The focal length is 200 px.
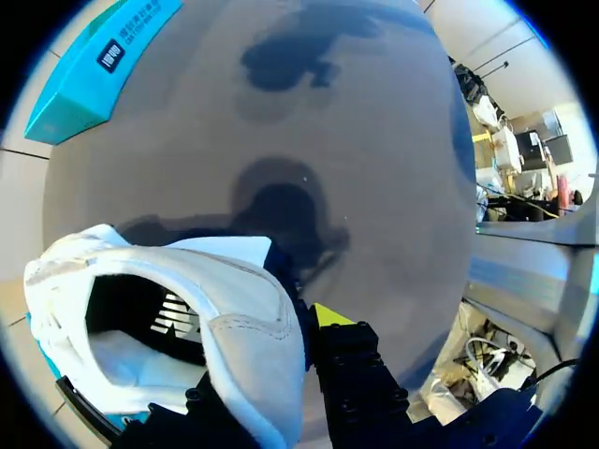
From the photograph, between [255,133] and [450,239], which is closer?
[255,133]

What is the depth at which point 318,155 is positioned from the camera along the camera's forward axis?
210mm

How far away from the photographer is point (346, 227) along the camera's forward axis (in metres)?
0.218

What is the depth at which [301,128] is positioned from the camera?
20.6cm

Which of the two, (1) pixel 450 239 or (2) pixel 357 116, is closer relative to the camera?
(2) pixel 357 116

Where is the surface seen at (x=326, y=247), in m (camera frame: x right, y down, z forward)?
(0.031, 0.020, 0.218)

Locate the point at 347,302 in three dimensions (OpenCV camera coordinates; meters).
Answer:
(0.061, 0.090, 0.225)

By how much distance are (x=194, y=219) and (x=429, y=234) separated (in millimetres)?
300

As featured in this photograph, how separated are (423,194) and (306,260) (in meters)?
0.179

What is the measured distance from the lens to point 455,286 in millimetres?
243

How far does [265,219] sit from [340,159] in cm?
10.8

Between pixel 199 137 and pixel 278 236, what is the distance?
152 millimetres

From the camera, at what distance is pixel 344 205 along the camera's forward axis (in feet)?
0.710

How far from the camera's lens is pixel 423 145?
8.72 inches

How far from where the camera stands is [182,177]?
0.650 ft

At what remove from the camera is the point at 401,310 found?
0.234 meters
